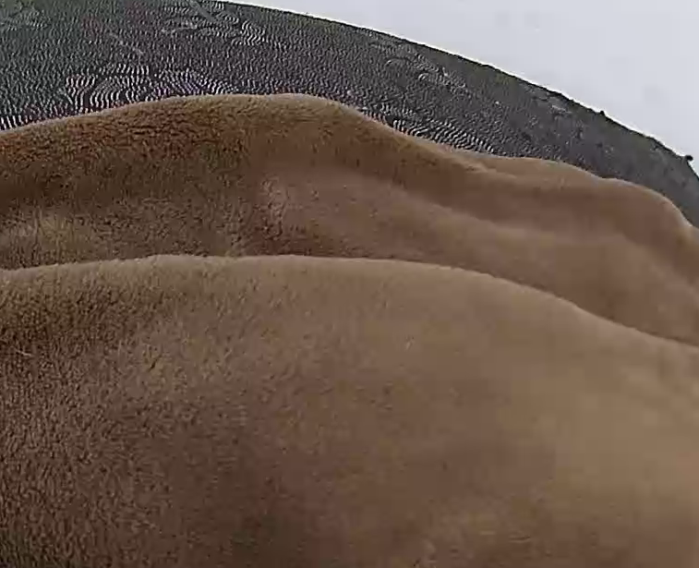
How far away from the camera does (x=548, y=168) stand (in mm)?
288

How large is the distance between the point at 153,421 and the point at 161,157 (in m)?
0.11

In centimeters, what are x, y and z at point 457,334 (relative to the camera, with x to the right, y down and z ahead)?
(2.7, 1.1, 13.9)

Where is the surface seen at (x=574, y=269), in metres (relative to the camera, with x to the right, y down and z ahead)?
(0.104, -0.012, 0.249)

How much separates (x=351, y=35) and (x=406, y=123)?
157mm

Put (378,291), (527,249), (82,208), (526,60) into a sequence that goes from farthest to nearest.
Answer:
(526,60), (527,249), (82,208), (378,291)

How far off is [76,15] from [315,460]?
0.39 meters

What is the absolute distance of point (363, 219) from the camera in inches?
8.22

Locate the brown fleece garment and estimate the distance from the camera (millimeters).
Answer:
(247, 452), 103 millimeters

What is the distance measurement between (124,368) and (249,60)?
0.962 feet

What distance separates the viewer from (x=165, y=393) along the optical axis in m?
0.10

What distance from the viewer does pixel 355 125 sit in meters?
0.22

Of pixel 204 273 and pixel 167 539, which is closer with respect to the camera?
pixel 167 539

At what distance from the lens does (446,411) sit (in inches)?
4.89

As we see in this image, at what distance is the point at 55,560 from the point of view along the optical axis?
8.2 centimetres

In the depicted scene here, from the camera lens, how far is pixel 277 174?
0.664 feet

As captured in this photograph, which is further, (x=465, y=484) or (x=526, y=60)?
(x=526, y=60)

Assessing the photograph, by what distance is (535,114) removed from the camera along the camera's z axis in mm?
465
